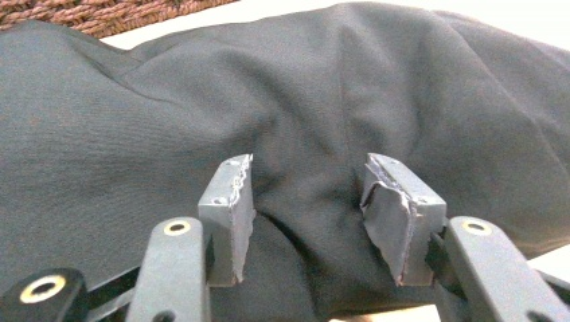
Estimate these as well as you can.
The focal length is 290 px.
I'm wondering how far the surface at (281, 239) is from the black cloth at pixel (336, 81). 2.5 in
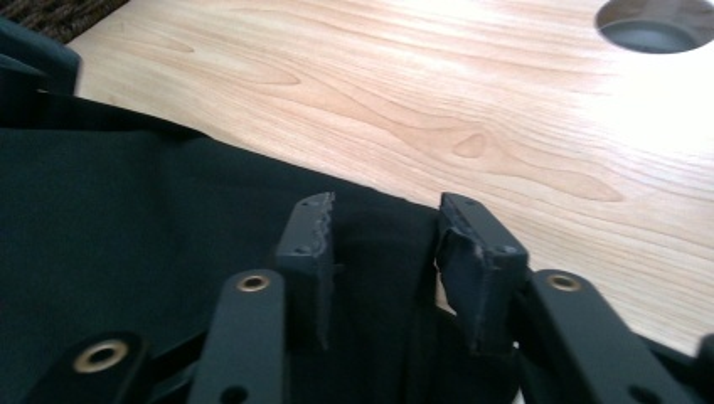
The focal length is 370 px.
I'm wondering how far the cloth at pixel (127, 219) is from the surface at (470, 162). 6.1 in
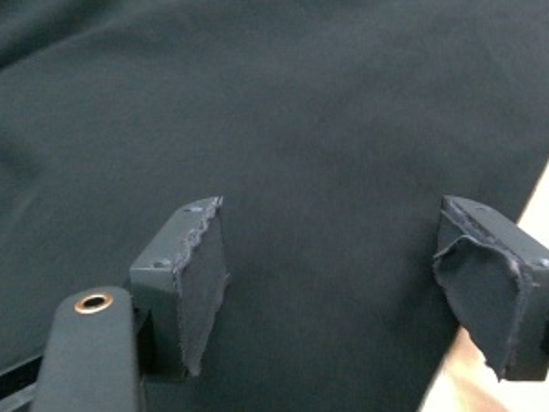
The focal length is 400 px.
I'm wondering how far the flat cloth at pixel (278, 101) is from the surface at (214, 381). 4.2 in
